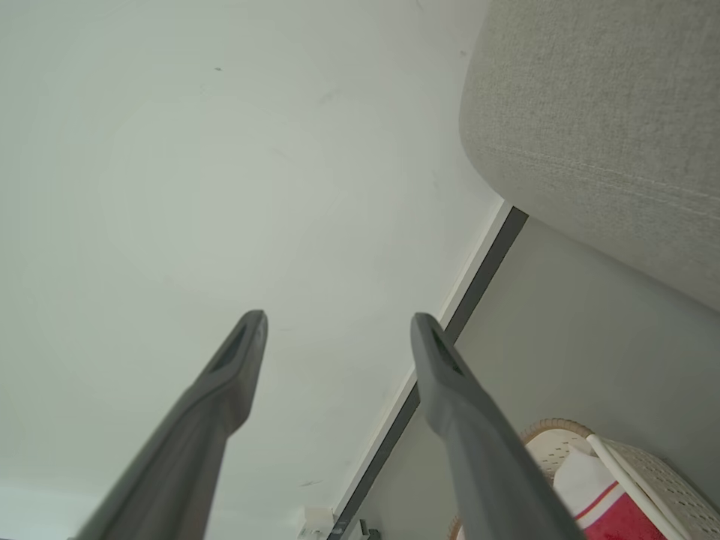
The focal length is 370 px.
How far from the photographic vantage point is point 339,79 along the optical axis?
22.84 inches

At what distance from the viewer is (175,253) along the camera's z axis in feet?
2.097

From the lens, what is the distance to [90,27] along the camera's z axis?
49.0 cm

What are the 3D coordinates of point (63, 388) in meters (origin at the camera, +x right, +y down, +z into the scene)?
(-0.618, 0.245, 0.699)

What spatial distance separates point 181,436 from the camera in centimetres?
6.5

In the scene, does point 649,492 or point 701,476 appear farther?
point 701,476

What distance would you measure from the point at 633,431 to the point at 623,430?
0.012 meters

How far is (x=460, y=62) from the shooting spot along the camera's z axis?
60.4 centimetres

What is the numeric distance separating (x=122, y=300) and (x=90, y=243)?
116 mm

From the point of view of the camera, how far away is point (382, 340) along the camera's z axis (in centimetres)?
80.7

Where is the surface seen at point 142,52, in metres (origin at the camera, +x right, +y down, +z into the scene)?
(-0.309, -0.308, 0.515)

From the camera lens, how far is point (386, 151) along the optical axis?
64.0 centimetres

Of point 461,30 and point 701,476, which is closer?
point 701,476

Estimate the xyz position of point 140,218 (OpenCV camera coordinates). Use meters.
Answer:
(-0.371, -0.087, 0.604)

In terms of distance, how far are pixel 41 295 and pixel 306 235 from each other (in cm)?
49.2

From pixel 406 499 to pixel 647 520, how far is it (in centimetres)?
65.0

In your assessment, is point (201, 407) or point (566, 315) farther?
point (566, 315)

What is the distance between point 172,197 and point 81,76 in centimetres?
20.1

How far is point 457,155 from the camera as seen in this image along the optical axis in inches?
26.22

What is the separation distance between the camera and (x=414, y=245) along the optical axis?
725 millimetres

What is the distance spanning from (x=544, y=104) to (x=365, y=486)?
1.043 meters

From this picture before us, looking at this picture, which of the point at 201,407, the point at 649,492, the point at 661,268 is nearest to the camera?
the point at 201,407

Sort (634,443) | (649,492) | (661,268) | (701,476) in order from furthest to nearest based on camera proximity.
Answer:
(634,443)
(701,476)
(649,492)
(661,268)
